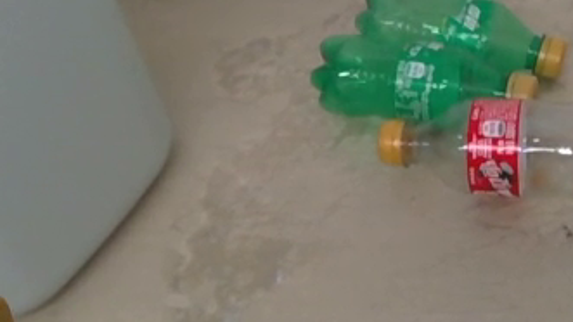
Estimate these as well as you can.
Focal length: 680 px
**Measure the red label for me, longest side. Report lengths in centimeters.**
5.7 cm

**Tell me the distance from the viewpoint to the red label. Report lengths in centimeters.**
40.7 cm

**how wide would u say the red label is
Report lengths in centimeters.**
3.1 cm

